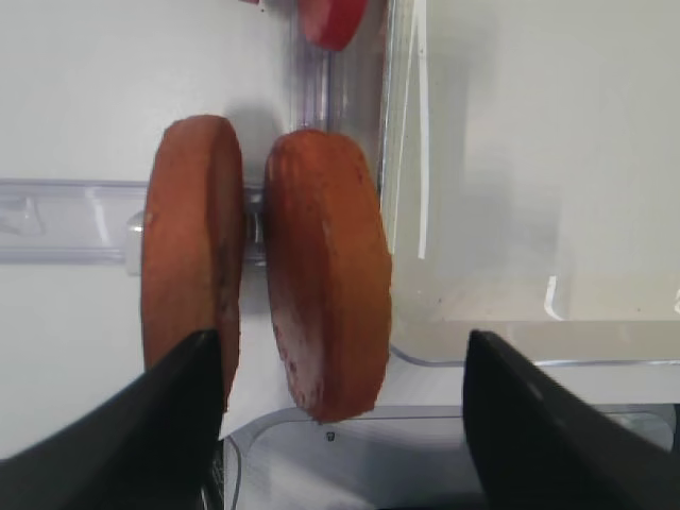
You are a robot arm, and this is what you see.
### I'm checking: the tray seen at (x=531, y=213) further than 500 mm from the camera?
[A] No [B] Yes
A

### Checking: how far is the spot at (x=510, y=358) from my camera right now?
[A] 54 mm [B] 191 mm [C] 102 mm
C

### What is the direct line distance between the spot at (x=510, y=358) and the spot at (x=516, y=223)?
[A] 143 mm [B] 91 mm
A

